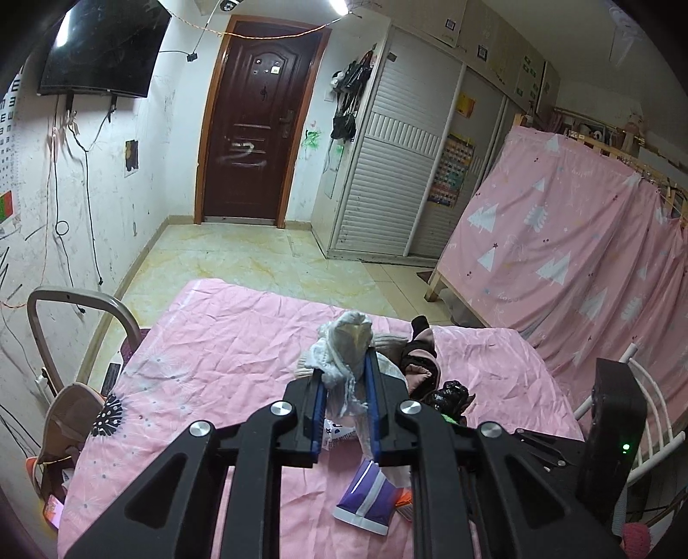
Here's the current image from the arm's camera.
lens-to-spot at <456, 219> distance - 243cm.
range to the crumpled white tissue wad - 11cm.
